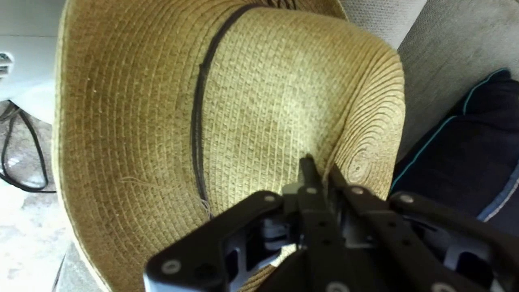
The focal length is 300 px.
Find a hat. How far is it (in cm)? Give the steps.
Position in the image: (215, 87)
Opposite edges: (54, 146), (397, 146)
Apparent size = 397 - 54 = 343 px
Physical size ≈ 18.9 cm
Distance = focal length * physical size / apparent size = 300 * 18.9 / 343 = 16.5 cm
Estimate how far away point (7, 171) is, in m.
0.461
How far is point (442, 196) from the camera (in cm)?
44.5
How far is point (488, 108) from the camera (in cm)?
52.0
